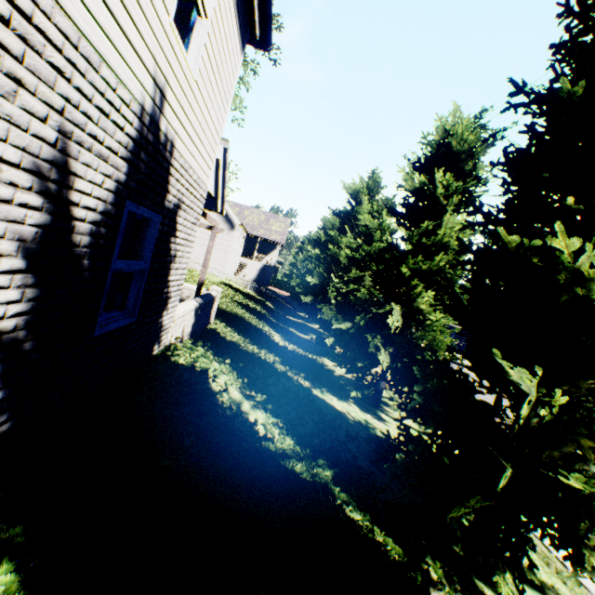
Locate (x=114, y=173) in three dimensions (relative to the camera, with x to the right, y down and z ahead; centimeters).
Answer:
(-181, -123, 295)

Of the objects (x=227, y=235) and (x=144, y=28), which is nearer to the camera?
(x=144, y=28)

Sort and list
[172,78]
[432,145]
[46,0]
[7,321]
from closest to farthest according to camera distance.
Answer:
[46,0], [7,321], [172,78], [432,145]

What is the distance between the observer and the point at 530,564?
407cm

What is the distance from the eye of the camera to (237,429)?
4.72 metres

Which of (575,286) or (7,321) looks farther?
(575,286)

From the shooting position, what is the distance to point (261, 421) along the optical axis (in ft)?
17.9

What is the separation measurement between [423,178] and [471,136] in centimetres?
193

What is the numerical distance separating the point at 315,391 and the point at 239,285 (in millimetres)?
21665

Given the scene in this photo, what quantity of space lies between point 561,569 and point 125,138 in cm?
932

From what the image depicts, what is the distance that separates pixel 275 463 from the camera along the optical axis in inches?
175

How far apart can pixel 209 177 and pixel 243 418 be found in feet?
15.6

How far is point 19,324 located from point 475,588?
6.21 meters

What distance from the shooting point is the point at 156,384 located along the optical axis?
15.2 ft

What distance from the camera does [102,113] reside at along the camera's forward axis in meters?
2.55

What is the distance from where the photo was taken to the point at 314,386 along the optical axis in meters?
10.0

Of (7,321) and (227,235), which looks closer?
(7,321)

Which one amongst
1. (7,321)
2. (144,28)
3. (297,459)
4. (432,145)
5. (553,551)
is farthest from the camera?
(432,145)

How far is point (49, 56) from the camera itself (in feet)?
6.31

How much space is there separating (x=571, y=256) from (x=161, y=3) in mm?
5304

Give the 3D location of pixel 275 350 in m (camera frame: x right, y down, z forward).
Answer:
(-0.95, 2.29, 12.98)

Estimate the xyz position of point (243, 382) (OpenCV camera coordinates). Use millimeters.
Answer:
(-1245, 1948, 6812)

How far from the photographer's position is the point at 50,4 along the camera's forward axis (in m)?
1.83
